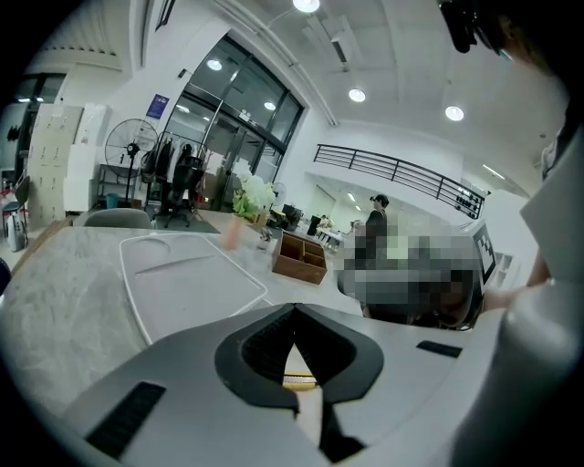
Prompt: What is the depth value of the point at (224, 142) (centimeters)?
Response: Depth: 288.7 cm.

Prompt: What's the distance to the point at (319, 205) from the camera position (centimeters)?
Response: 665.1 cm from the camera.

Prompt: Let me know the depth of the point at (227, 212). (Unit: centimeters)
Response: 382.6 cm.

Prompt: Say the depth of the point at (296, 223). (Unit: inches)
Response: It's about 191.4 in away.

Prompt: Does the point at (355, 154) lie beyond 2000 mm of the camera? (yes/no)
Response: Yes.

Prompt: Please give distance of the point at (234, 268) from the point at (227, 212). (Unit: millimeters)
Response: Close to 4024 mm.

